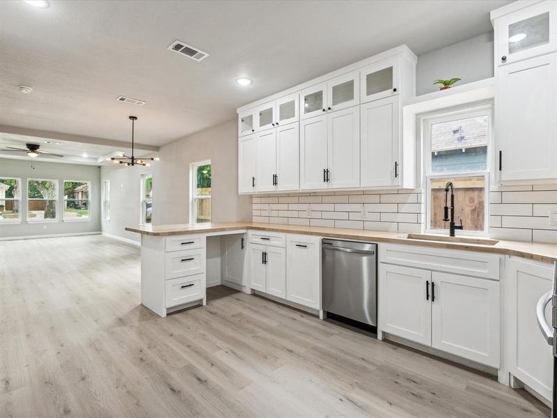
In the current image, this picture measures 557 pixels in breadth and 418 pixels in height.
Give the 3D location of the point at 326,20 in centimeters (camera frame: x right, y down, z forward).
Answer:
(39, -150, 229)

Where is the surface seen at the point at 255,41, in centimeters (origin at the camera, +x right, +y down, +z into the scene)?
(-21, -151, 258)

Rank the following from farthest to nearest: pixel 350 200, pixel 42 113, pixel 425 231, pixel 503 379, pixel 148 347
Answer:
pixel 42 113
pixel 350 200
pixel 425 231
pixel 148 347
pixel 503 379

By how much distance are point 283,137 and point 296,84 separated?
65 centimetres

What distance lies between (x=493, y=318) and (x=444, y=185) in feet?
4.29

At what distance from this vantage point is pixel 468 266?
206 centimetres

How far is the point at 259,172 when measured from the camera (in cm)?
404

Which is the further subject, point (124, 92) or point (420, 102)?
point (124, 92)

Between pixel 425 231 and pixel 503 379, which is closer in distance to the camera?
pixel 503 379

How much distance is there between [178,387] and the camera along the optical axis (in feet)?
6.27

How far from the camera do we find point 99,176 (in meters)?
10.9

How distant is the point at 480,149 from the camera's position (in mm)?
2625

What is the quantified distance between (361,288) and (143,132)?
529 centimetres

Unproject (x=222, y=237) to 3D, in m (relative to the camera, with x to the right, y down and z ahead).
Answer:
(-0.84, 0.43, 4.28)

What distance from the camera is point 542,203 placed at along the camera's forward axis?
2207 mm

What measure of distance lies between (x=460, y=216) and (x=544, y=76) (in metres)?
1.23

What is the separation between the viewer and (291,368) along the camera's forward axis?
214 centimetres

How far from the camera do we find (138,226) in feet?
12.3

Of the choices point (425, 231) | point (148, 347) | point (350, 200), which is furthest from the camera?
point (350, 200)

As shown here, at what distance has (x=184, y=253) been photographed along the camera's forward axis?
128 inches

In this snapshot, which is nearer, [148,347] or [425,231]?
[148,347]

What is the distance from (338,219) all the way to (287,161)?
3.19 feet

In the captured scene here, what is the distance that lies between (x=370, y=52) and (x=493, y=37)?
98 centimetres
